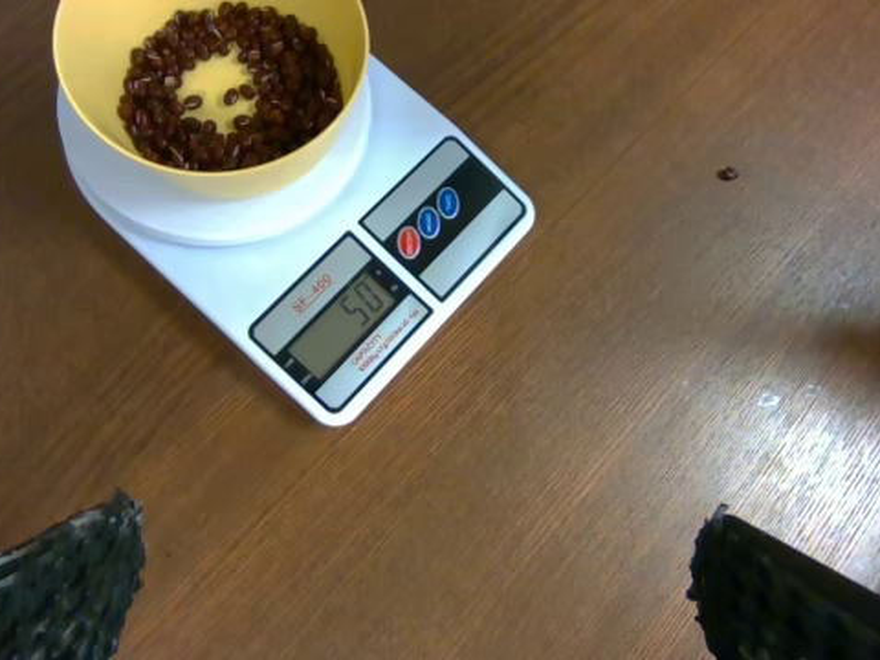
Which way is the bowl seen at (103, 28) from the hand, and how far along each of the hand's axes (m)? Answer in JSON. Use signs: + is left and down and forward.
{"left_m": 0.133, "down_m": -0.077, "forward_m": 0.201}

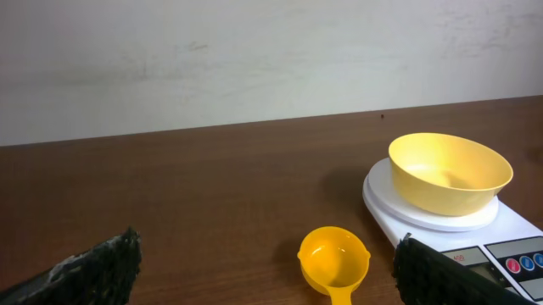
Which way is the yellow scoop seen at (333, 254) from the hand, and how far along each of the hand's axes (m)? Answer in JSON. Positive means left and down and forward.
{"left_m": -0.063, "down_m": 0.144, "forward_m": 0.135}

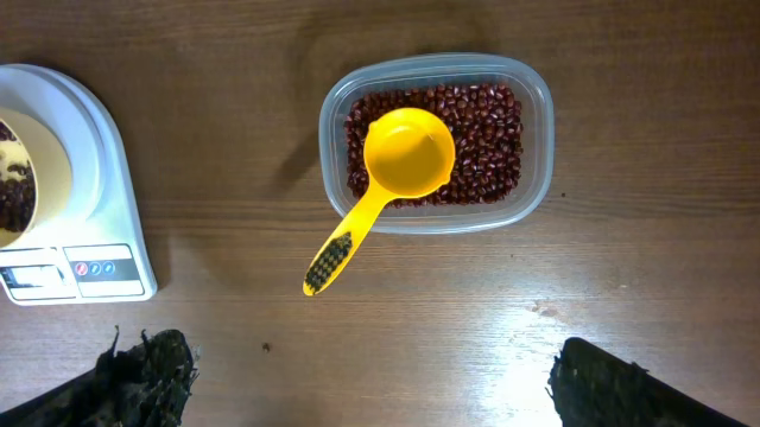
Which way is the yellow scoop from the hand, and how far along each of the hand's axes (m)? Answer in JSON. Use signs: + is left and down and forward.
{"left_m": -0.023, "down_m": -0.003, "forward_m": 0.202}

